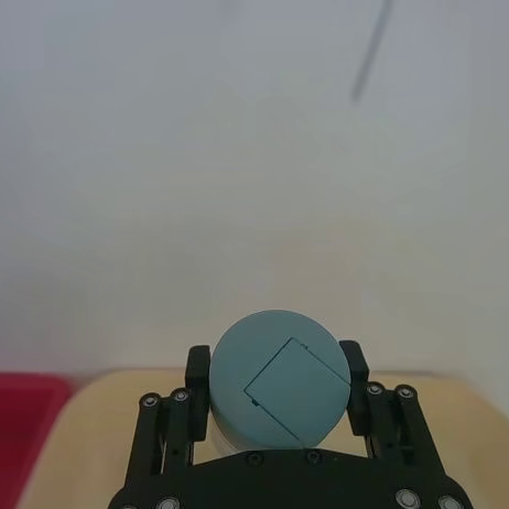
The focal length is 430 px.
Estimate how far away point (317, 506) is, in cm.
9.5
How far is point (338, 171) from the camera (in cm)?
27.0
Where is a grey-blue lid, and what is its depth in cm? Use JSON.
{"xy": [278, 375], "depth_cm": 14.4}
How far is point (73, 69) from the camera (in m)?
0.23
